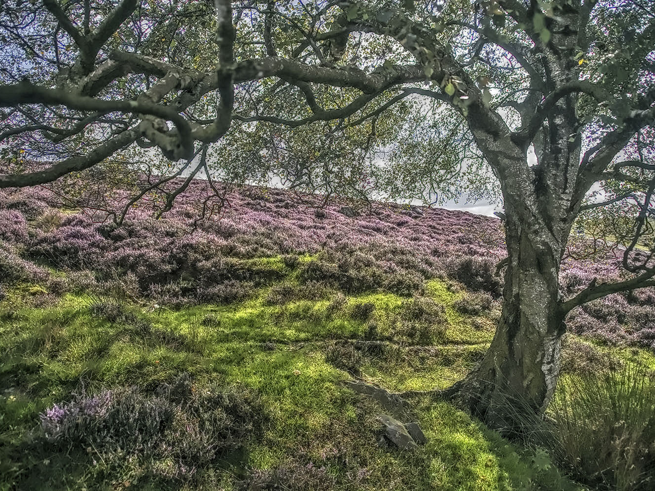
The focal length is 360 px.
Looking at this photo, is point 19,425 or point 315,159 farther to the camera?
point 315,159

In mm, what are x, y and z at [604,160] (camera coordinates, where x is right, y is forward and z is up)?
(4264, 5621, 1316)

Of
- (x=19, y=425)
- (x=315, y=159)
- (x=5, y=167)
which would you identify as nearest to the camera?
(x=19, y=425)

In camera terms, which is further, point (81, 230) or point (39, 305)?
point (81, 230)

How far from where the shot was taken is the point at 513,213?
589 centimetres

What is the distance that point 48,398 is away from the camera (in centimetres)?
464

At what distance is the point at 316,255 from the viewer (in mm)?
14493

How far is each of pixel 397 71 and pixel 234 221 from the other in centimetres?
1378

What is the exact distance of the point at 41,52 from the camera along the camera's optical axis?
590 centimetres

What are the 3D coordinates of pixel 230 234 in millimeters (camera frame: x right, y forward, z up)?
(-4271, 15604, 486)

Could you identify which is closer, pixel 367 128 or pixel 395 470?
pixel 395 470

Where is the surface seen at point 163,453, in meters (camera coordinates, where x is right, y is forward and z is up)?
(-1.95, 4.20, -2.48)

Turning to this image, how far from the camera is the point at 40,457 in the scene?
375 centimetres

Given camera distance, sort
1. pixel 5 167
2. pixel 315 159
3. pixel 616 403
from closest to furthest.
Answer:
1. pixel 616 403
2. pixel 315 159
3. pixel 5 167

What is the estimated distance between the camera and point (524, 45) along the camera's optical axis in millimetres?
6414

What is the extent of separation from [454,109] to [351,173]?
3.95 metres

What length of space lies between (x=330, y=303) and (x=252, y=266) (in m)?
3.46

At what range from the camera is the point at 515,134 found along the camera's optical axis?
5.76 metres

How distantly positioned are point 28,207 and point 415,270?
672 inches

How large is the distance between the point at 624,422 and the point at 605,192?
7.17 m

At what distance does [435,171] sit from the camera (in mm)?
9531

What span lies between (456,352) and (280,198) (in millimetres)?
19647

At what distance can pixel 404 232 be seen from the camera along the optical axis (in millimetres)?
21879
